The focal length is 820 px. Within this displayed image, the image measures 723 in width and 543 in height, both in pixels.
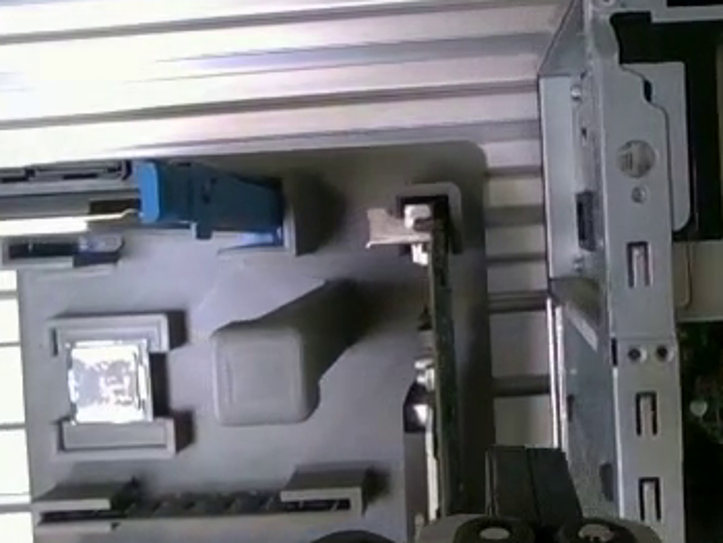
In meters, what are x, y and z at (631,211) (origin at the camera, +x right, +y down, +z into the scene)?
(0.068, -0.015, 0.198)

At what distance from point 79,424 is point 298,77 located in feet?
0.608

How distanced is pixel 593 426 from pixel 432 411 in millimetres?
75

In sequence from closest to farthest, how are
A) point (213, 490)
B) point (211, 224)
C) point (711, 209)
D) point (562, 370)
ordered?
point (711, 209) → point (211, 224) → point (562, 370) → point (213, 490)

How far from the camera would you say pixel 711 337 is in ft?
1.138

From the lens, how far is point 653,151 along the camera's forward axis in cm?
19.6

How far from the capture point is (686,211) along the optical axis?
19.8 cm

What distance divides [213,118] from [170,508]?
17.7 cm

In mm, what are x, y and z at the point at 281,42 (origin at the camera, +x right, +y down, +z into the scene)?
(-36, -106, 380)

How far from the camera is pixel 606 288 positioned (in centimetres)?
20.1

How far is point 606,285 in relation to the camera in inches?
7.92

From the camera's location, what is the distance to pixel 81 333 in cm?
38.7

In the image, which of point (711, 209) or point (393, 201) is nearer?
point (711, 209)

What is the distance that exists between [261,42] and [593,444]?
239mm

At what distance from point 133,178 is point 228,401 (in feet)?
0.227

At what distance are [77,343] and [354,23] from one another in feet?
0.626

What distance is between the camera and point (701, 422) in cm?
35.0

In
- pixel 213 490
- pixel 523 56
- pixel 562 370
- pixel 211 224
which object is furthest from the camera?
pixel 213 490

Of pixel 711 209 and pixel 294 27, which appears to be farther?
pixel 294 27

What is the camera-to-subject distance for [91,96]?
0.394m

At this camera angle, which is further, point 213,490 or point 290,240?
point 213,490

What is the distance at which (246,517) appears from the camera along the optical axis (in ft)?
1.220

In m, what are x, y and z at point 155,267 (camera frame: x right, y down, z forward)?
(-0.092, -0.002, 0.388)
